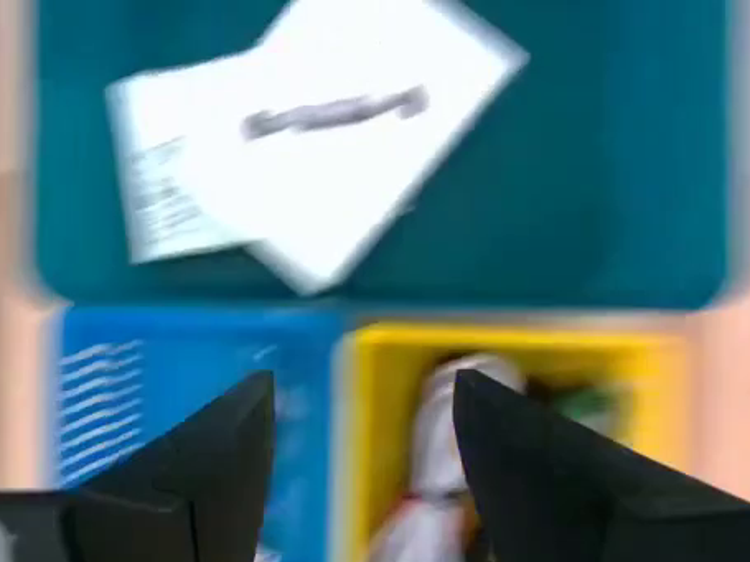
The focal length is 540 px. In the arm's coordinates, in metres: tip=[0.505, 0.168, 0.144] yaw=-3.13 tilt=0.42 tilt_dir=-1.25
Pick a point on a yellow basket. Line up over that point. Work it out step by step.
Yellow basket: at (399, 348)
Going straight down, the gripper lands at: (381, 365)
Gap right in the image ~ 0.006 m
Gap up in the image ~ 0.006 m
Image right, in the arm's axes = (cos(yaw), sin(yaw)) = (cos(-3.13), sin(-3.13)) = (-1.000, -0.012)
Image up, in the arm's axes = (-sin(yaw), cos(yaw)) = (0.012, -1.000)
Move = gap right * image right + gap up * image up = 0.006 * (-1.000, -0.012) + 0.006 * (0.012, -1.000) = (-0.006, -0.006) m
New position = tip + move = (0.505, 0.168) + (-0.006, -0.006) = (0.499, 0.162) m
Distance to move = sqrt((-0.006)**2 + (-0.006)**2) = 0.008 m
Lined up already (within 0.02 m)? 0.008 < 0.02, so yes
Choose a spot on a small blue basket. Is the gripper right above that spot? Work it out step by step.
Small blue basket: at (149, 360)
Going straight down, the gripper lands at: (381, 365)
Gap right in the image ~ -0.112 m
Gap up in the image ~ -0.002 m
Image right, in the arm's axes = (cos(yaw), sin(yaw)) = (cos(-3.13), sin(-3.13)) = (-1.000, -0.012)
Image up, in the arm's axes = (-sin(yaw), cos(yaw)) = (0.012, -1.000)
Move = gap right * image right + gap up * image up = -0.112 * (-1.000, -0.012) + (-0.002) * (0.012, -1.000) = (0.112, 0.003) m
New position = tip + move = (0.505, 0.168) + (0.112, 0.003) = (0.617, 0.171) m
Distance to move = sqrt(0.112**2 + 0.003**2) = 0.112 m
Lined up (within 0.02 m)? 0.112 >= 0.02, so no
